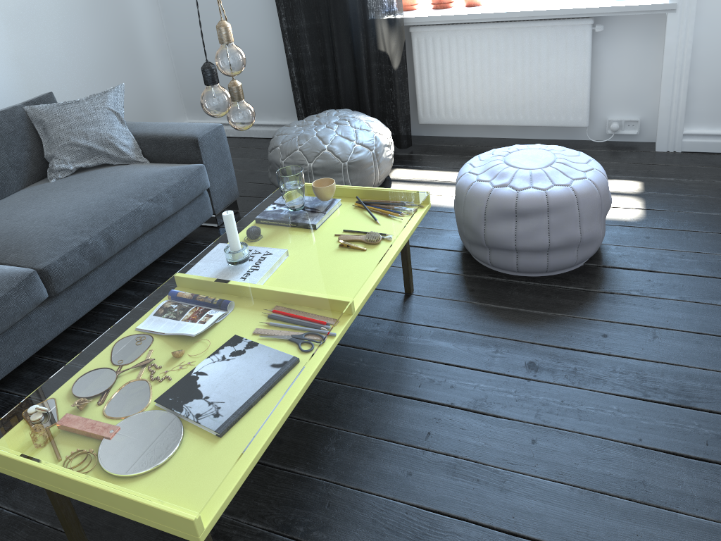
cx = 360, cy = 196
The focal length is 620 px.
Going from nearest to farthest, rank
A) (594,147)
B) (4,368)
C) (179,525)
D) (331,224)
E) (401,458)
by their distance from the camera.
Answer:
(179,525) < (401,458) < (4,368) < (594,147) < (331,224)

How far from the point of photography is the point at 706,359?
1.87m

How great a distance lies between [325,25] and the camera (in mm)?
3631

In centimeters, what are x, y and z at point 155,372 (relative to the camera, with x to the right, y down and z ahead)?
(-364, 312, 1102)

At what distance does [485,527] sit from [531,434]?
316 mm

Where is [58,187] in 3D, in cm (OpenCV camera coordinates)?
(-135, -4, 278)

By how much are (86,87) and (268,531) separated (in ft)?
9.78

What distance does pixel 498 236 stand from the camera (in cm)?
231

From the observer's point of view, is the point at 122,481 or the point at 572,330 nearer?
the point at 572,330

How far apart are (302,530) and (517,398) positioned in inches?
28.0

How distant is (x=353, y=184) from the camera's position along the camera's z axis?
3.10m

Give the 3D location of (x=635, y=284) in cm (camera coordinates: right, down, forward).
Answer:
(100, 32, 226)

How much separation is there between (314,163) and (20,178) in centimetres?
135

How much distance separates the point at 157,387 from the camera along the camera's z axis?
35.7 feet

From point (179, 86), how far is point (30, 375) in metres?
2.66

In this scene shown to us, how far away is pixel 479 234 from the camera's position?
2.36m

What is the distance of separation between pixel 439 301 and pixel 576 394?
2.07 ft

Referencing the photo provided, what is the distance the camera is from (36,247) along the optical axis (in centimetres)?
225

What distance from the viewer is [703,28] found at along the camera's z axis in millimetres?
3006

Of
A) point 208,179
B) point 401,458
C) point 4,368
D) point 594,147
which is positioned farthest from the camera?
point 594,147

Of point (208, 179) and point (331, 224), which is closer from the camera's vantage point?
point (208, 179)

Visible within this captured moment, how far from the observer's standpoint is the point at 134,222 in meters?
2.50

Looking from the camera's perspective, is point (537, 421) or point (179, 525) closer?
point (179, 525)
